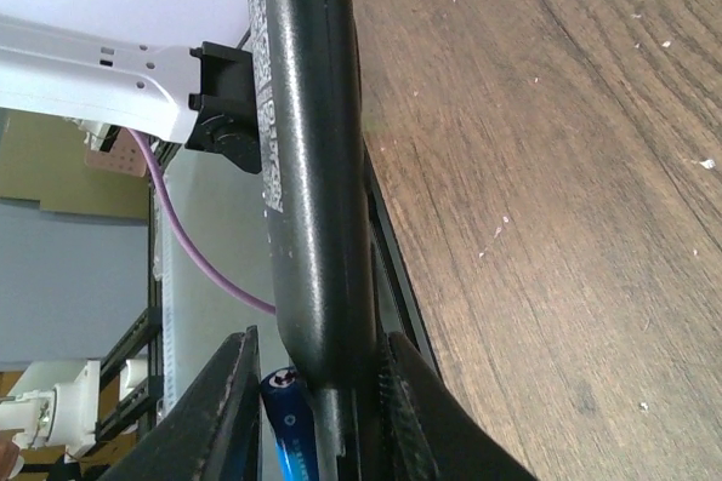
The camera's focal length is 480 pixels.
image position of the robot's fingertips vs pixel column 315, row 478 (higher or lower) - higher
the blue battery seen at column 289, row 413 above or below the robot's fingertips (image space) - below
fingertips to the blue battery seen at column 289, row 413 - 1.6 cm
